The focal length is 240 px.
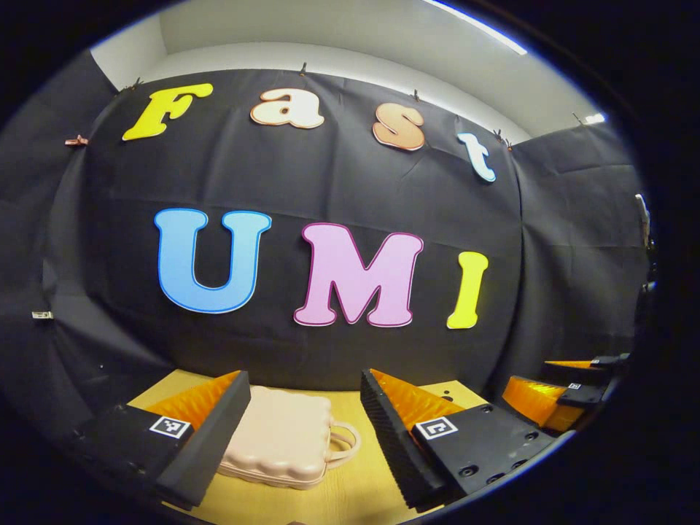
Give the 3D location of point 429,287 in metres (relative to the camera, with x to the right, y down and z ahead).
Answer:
(0.228, 0.079, 0.649)

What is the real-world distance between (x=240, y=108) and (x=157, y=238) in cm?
46.5

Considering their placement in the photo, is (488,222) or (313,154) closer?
(313,154)

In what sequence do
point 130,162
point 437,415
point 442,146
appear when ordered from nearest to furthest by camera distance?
point 437,415 → point 130,162 → point 442,146

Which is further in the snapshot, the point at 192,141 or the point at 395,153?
the point at 395,153

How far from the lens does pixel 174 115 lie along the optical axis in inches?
15.81

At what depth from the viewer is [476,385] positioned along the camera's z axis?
786 mm

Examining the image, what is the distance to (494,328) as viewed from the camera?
2.485 feet

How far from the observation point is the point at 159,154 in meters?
0.410

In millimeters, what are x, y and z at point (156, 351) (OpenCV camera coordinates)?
(-554, 300, 471)

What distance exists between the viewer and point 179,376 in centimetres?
49.2

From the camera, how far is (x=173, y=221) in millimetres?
445

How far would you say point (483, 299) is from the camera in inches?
28.15

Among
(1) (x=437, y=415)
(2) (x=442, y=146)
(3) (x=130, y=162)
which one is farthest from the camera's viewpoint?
(2) (x=442, y=146)

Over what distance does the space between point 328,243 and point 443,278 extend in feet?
1.187

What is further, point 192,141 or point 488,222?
point 488,222

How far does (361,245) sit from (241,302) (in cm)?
33.2

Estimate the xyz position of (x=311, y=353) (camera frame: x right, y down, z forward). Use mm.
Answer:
(-95, 274, 582)

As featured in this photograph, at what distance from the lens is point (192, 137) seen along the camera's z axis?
1.426 ft

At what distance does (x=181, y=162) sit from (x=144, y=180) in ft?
0.407

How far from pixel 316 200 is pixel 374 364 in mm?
538

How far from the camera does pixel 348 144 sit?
1.833 feet

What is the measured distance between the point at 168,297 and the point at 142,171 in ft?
1.330
